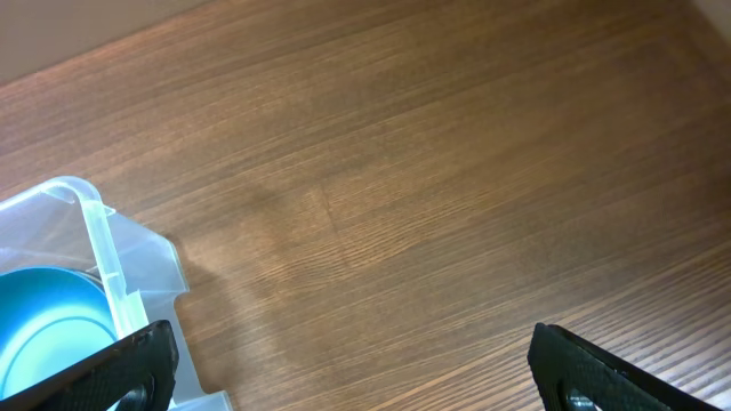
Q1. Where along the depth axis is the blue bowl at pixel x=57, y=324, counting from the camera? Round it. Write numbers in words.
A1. Fourteen inches.

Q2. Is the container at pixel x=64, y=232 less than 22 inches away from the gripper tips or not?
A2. Yes.

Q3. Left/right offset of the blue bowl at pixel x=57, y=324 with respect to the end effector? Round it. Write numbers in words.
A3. Twelve inches to the left.

